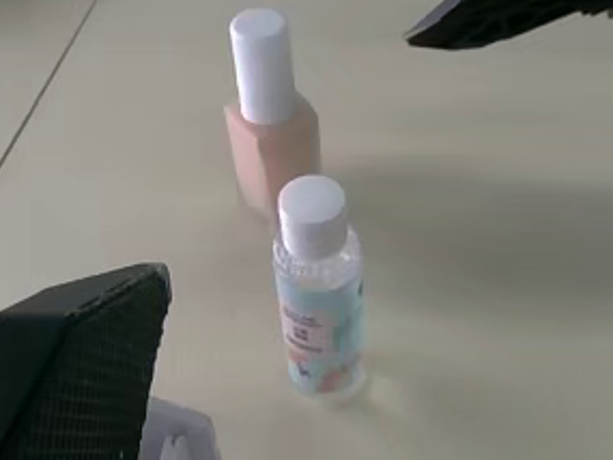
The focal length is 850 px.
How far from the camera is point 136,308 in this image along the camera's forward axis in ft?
0.314

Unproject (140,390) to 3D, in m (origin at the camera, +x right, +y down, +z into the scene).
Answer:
(-0.018, 0.018, 0.095)

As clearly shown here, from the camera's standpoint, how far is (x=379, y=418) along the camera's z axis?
0.350 metres

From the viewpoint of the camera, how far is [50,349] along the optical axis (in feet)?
0.244

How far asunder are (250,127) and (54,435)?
0.307 metres

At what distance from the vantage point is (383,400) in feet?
1.164

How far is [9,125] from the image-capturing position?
498 mm

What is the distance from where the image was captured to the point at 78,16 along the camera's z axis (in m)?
0.573

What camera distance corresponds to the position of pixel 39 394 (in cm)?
7.0

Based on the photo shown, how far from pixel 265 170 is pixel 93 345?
0.308 metres

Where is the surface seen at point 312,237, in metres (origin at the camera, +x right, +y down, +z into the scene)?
(0.003, 0.002, 0.283)

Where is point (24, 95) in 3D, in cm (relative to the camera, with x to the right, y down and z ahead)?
(-16.8, -8.1, 51.7)

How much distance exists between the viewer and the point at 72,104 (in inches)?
20.00

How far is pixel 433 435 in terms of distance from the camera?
0.342 metres
